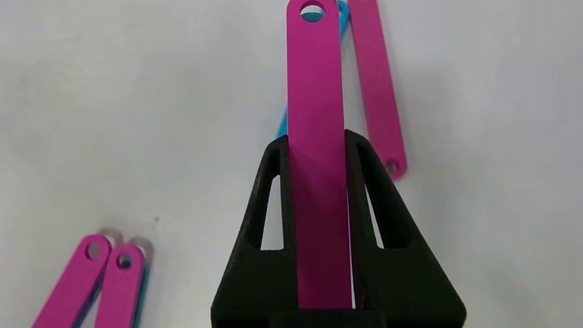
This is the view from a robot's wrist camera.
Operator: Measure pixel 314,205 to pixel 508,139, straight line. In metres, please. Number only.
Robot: 0.147
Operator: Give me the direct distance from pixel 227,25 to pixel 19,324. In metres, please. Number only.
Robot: 0.223
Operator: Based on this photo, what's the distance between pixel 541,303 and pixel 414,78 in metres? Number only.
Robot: 0.142
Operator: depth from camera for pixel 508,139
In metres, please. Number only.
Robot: 0.199
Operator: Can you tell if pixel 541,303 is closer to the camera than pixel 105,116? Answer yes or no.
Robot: yes
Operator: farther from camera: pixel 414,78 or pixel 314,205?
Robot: pixel 414,78
